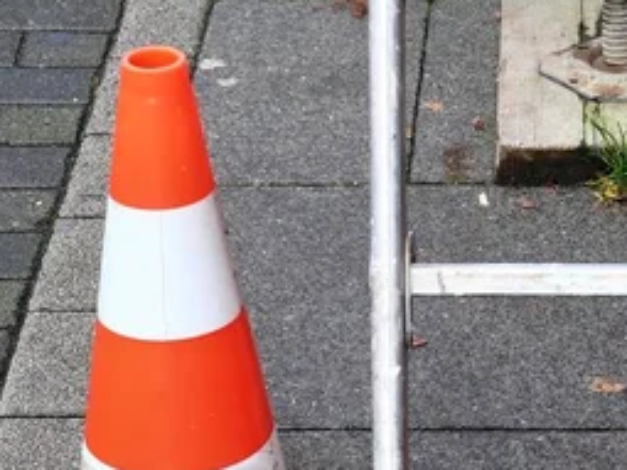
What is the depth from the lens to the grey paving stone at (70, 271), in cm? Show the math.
Opposite edges: (72, 219), (61, 311)
Physical span parallel to the image plane ≈ 18.4 cm
Span in the image = √((72 - 61)² + (311 - 219)²) = 93 px
Focal length ≈ 2310 px
Distance from the camera = focal length × physical span / span in the image = 2310 × 18.4 / 93 = 457.0 cm
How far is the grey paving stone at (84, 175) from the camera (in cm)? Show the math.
Opposite edges: (92, 133), (78, 217)
Physical span parallel to the image plane ≈ 18.0 cm
Span in the image = √((92 - 78)² + (217 - 133)²) = 85 px
Distance from the camera = focal length × physical span / span in the image = 2310 × 18.0 / 85 = 489.2 cm
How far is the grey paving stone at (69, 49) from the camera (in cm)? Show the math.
Opposite edges: (23, 48), (106, 49)
Physical span parallel to the image plane ≈ 19.6 cm
Span in the image = √((106 - 23)² + (49 - 48)²) = 83 px
Distance from the camera = focal length × physical span / span in the image = 2310 × 19.6 / 83 = 545.5 cm
